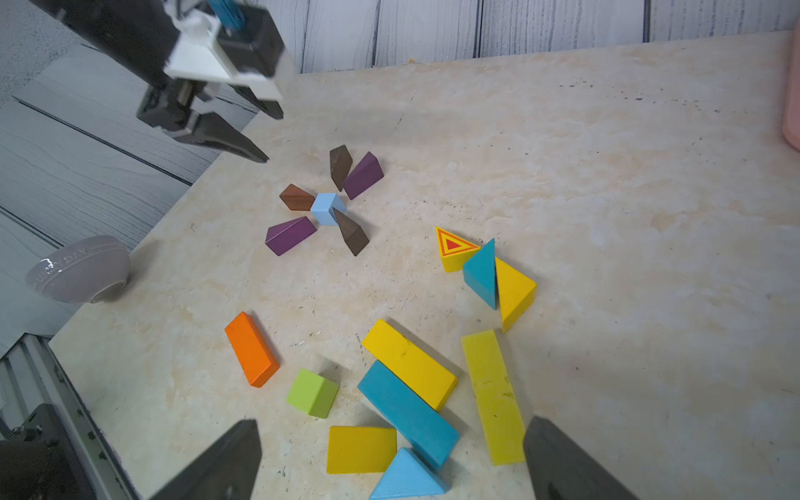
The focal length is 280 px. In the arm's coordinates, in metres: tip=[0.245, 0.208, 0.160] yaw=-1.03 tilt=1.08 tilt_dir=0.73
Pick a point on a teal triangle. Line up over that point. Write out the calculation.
Teal triangle: at (481, 276)
Where the gripper would land: (456, 447)
Gap right in the image ~ 0.037 m
Gap up in the image ~ 0.119 m
Image right, in the arm's axes = (cos(yaw), sin(yaw)) = (cos(-1.03), sin(-1.03)) = (0.515, -0.857)
Image up, in the arm's axes = (-sin(yaw), cos(yaw)) = (0.857, 0.515)
Move = gap right * image right + gap up * image up = 0.037 * (0.515, -0.857) + 0.119 * (0.857, 0.515) = (0.121, 0.030) m
New position = tip + move = (0.245, 0.208) + (0.121, 0.030) = (0.366, 0.238) m
Length of the move = sqrt(0.121**2 + 0.030**2) = 0.125 m
Lined up already (within 0.02 m)? 0.125 >= 0.02, so no
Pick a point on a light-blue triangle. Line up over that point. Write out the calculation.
Light-blue triangle: at (407, 478)
Where the gripper would land: (456, 447)
Gap right in the image ~ -0.033 m
Gap up in the image ~ -0.018 m
Image right, in the arm's axes = (cos(yaw), sin(yaw)) = (cos(-1.03), sin(-1.03)) = (0.515, -0.857)
Image up, in the arm's axes = (-sin(yaw), cos(yaw)) = (0.857, 0.515)
Move = gap right * image right + gap up * image up = -0.033 * (0.515, -0.857) + (-0.018) * (0.857, 0.515) = (-0.032, 0.019) m
New position = tip + move = (0.245, 0.208) + (-0.032, 0.019) = (0.213, 0.227) m
Length of the move = sqrt((-0.032)**2 + 0.019**2) = 0.037 m
Lined up already (within 0.02 m)? 0.037 >= 0.02, so no
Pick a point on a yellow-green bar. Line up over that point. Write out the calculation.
Yellow-green bar: at (493, 396)
Where the gripper would land: (456, 447)
Gap right in the image ~ 0.032 m
Gap up in the image ~ 0.030 m
Image right, in the arm's axes = (cos(yaw), sin(yaw)) = (cos(-1.03), sin(-1.03)) = (0.515, -0.857)
Image up, in the arm's axes = (-sin(yaw), cos(yaw)) = (0.857, 0.515)
Move = gap right * image right + gap up * image up = 0.032 * (0.515, -0.857) + 0.030 * (0.857, 0.515) = (0.042, -0.012) m
New position = tip + move = (0.245, 0.208) + (0.042, -0.012) = (0.287, 0.196) m
Length of the move = sqrt(0.042**2 + (-0.012)**2) = 0.044 m
Lined up already (within 0.02 m)? 0.044 >= 0.02, so no
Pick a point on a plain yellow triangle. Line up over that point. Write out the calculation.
Plain yellow triangle: at (515, 290)
Where the gripper would land: (456, 447)
Gap right in the image ~ 0.062 m
Gap up in the image ~ 0.102 m
Image right, in the arm's axes = (cos(yaw), sin(yaw)) = (cos(-1.03), sin(-1.03)) = (0.515, -0.857)
Image up, in the arm's axes = (-sin(yaw), cos(yaw)) = (0.857, 0.515)
Move = gap right * image right + gap up * image up = 0.062 * (0.515, -0.857) + 0.102 * (0.857, 0.515) = (0.119, -0.001) m
New position = tip + move = (0.245, 0.208) + (0.119, -0.001) = (0.364, 0.207) m
Length of the move = sqrt(0.119**2 + (-0.001)**2) = 0.119 m
Lined up already (within 0.02 m)? 0.119 >= 0.02, so no
